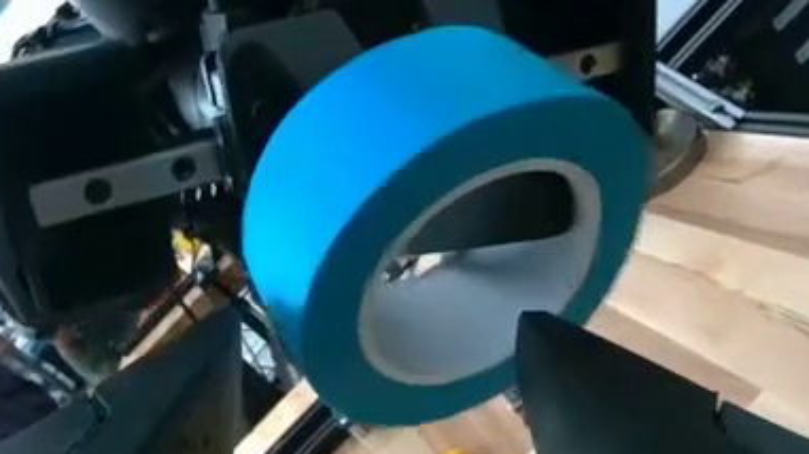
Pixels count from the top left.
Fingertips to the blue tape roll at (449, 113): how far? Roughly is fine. About 4 cm straight-line.
